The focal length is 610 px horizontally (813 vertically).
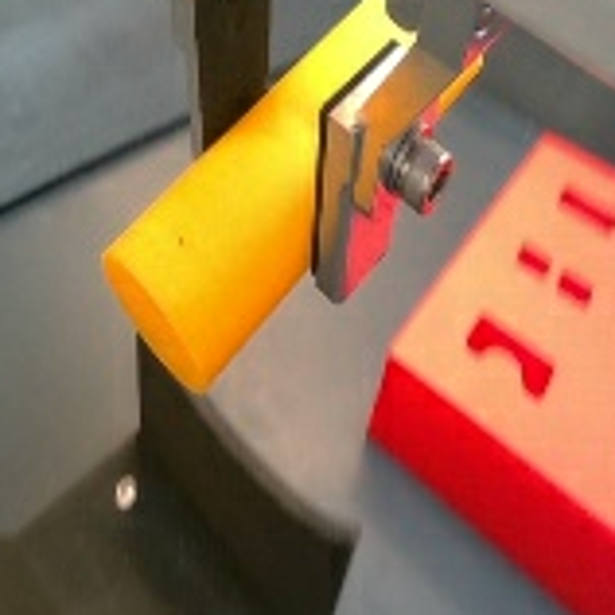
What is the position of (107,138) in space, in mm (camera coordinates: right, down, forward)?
(-145, -92, 428)

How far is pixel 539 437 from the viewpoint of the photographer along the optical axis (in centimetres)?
28.7

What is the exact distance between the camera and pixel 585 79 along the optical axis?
528 millimetres

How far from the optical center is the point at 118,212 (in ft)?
1.32

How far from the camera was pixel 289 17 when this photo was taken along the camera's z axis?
55.5cm

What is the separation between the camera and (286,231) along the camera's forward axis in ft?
0.42

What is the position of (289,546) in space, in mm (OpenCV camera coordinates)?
(-7, 71, 240)

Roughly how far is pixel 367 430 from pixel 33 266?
0.21m

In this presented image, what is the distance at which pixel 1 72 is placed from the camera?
1.267ft

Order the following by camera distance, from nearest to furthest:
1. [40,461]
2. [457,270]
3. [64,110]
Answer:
[40,461]
[457,270]
[64,110]

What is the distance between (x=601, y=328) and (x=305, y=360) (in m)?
0.16

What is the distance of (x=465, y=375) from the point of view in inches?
11.90

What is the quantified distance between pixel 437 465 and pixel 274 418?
0.09m

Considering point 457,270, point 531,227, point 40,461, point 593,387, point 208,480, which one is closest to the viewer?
point 208,480

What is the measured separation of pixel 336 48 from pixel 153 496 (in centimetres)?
19.4

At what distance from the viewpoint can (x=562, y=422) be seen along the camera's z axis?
0.969 feet

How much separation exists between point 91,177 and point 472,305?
26.5 cm

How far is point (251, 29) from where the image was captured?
5.32 inches

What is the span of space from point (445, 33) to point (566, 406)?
0.769 feet

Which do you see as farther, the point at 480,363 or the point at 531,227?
the point at 531,227

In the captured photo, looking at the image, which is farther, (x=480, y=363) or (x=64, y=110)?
(x=64, y=110)

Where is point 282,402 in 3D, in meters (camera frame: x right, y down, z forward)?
(-0.015, 0.040, 0.338)

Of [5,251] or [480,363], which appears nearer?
[480,363]
